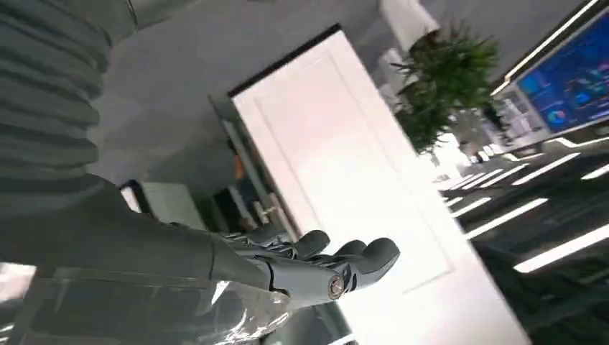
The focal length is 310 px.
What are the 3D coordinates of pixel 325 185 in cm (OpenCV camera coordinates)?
(16.0, 8.1, 242.6)

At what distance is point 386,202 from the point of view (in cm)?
235.1

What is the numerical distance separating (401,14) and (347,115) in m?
0.823

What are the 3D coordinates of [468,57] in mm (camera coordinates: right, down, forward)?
(1122, -807, 2116)

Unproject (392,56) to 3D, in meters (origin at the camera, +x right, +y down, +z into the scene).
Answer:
(0.941, -1.274, 3.335)

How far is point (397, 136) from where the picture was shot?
2364 mm

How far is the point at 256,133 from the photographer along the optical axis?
8.310ft

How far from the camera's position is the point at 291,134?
8.167 feet

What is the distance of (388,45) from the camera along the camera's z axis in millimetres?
3164

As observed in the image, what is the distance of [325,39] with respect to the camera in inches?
95.48

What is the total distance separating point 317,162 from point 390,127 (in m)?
0.617

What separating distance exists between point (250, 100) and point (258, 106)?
79 mm

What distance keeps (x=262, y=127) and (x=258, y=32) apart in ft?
2.431

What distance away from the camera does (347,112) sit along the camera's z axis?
242.5cm

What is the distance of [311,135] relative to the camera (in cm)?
246.5

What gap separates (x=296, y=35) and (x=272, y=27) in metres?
0.259

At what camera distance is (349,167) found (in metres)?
2.408

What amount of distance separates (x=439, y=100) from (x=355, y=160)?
0.755m
